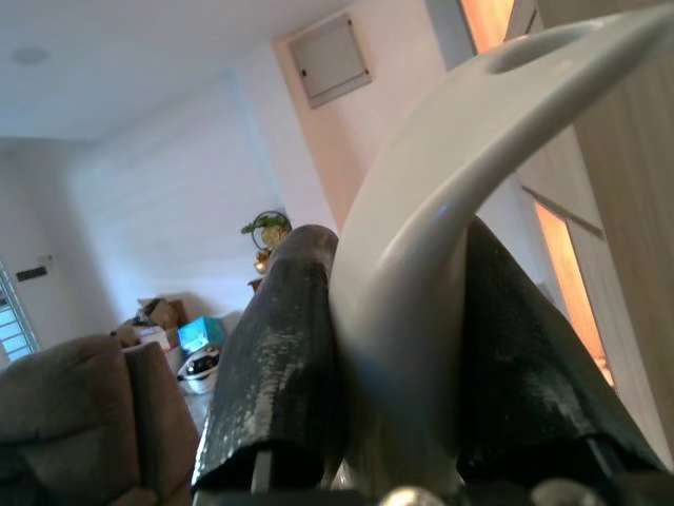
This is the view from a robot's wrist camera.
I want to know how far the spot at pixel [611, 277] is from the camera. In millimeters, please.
841
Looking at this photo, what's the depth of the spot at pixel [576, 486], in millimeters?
95
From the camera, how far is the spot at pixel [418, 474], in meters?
0.069
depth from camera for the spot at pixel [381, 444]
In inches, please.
2.6
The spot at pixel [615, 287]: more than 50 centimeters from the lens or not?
yes
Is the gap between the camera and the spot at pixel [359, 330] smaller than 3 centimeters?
no
